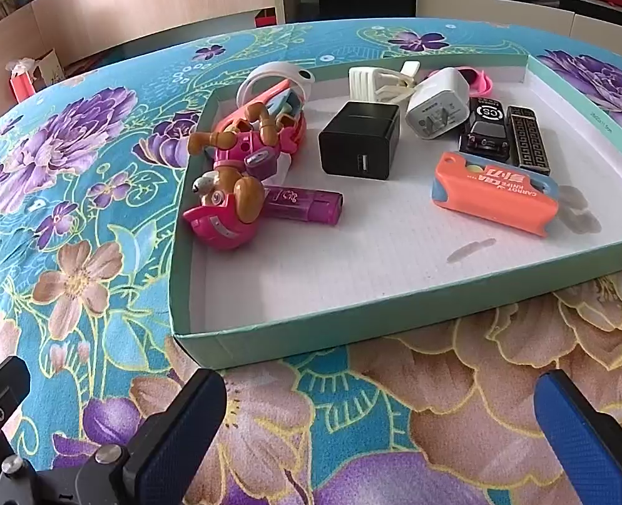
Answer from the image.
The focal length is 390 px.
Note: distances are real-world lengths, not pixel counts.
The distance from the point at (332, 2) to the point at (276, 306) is one thousand three hundred eight millimetres.
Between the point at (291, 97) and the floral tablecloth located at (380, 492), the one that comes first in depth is the floral tablecloth located at (380, 492).
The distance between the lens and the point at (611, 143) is two hundred thirteen millimetres.
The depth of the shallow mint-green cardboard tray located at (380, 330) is one hundred fifty-eight millimetres.
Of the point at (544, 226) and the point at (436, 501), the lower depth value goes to the point at (436, 501).
